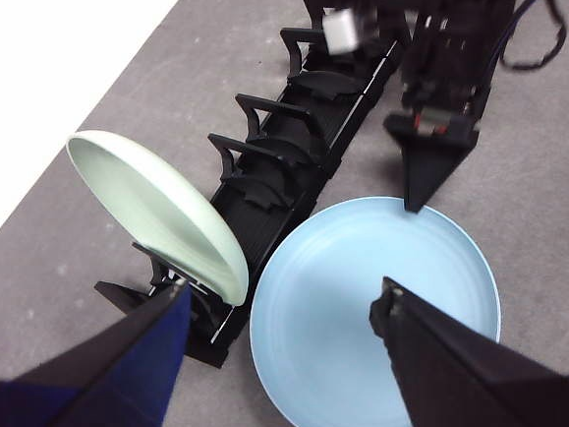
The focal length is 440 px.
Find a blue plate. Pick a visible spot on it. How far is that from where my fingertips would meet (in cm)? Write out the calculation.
Where the fingertips would meet: at (285, 293), depth: about 13.3 cm
Blue plate: at (320, 359), depth: about 37.6 cm
Forward = object depth - fingertip depth = 37.6 - 13.3 = 24.3 cm
Right of the fingertips: about 3.0 cm
Down from the fingertips: about 10.5 cm
Distance = sqrt(forward^2 + right^2 + down^2) = sqrt(24.3^2 + 3.0^2 + 10.5^2) = 26.6 cm
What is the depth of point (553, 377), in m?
0.07
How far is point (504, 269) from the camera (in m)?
0.34
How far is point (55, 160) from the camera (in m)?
0.72
